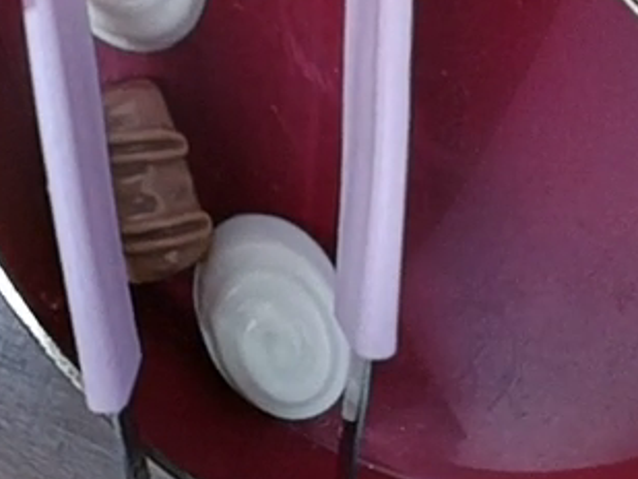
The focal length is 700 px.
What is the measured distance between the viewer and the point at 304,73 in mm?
120

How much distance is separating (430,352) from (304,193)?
0.04 meters

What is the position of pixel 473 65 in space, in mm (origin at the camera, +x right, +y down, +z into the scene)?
(29, -31, 123)

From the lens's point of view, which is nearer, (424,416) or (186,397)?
(186,397)

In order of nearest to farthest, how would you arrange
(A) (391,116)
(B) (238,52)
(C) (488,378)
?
(A) (391,116) < (B) (238,52) < (C) (488,378)

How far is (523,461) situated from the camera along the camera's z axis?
150 millimetres

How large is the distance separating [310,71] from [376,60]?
0.115 ft

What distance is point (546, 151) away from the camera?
129 millimetres

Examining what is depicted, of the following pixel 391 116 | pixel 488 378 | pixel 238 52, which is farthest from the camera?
pixel 488 378

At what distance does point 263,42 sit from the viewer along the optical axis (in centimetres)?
11.8

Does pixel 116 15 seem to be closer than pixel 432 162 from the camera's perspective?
Yes

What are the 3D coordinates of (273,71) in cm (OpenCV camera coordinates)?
(-0.8, -2.9, 11.9)

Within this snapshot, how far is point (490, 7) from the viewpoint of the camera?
0.395 ft

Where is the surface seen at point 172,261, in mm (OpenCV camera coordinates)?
(-24, 4, 111)

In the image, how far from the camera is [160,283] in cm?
12.3

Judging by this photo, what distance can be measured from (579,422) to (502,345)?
0.099 ft

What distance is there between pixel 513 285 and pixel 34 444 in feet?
0.35

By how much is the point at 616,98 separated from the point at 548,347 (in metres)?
0.05

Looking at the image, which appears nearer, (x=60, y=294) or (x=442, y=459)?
(x=60, y=294)

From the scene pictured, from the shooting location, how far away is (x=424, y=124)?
125 millimetres

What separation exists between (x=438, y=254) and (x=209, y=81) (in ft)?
0.17

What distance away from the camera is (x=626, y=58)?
126 mm

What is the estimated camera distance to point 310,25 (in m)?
0.12
